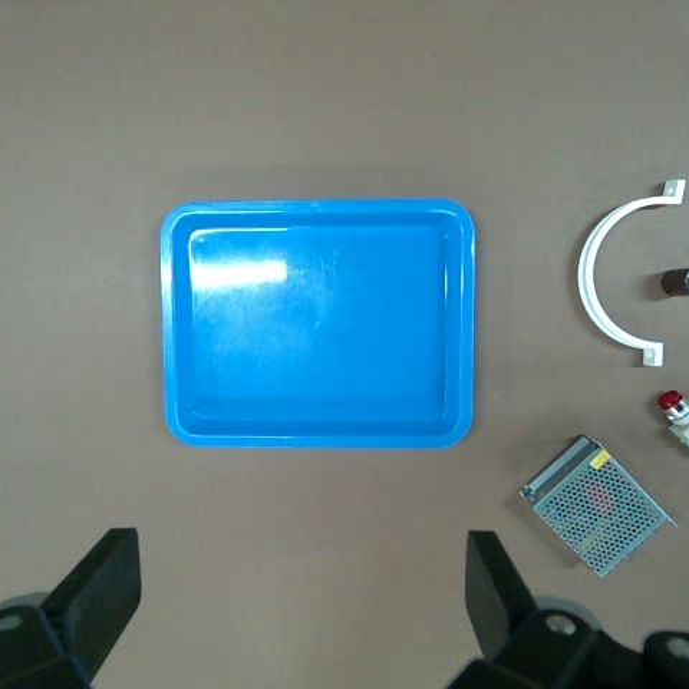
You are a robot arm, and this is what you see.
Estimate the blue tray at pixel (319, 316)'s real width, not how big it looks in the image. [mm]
329
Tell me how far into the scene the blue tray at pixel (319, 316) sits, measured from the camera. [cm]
62.0
